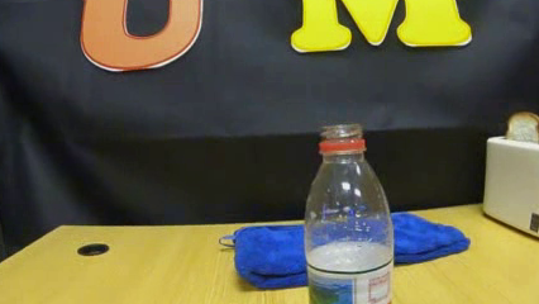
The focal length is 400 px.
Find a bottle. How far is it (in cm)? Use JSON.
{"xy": [347, 205], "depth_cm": 23.9}
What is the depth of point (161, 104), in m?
0.69
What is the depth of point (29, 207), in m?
0.73
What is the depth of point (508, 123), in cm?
66.4
